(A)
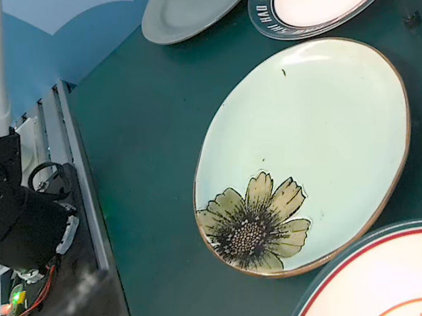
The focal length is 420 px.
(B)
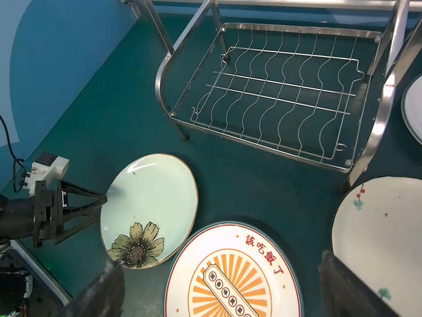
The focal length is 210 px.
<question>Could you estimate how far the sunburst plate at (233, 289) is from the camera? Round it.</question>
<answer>32 cm</answer>
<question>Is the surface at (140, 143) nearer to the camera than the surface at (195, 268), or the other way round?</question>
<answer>The surface at (195, 268)</answer>
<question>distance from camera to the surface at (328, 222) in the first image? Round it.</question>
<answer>31 cm</answer>
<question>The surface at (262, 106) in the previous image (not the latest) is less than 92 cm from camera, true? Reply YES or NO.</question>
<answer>YES</answer>
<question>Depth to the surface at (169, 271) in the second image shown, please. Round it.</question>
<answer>35 cm</answer>
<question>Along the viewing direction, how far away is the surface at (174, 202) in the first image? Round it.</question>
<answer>44 cm</answer>
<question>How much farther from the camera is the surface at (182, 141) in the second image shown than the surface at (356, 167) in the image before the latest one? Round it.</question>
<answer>15 cm</answer>
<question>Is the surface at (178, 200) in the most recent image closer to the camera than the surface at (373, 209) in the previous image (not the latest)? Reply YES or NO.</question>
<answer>NO</answer>
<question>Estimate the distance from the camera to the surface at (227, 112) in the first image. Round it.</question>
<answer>43 cm</answer>
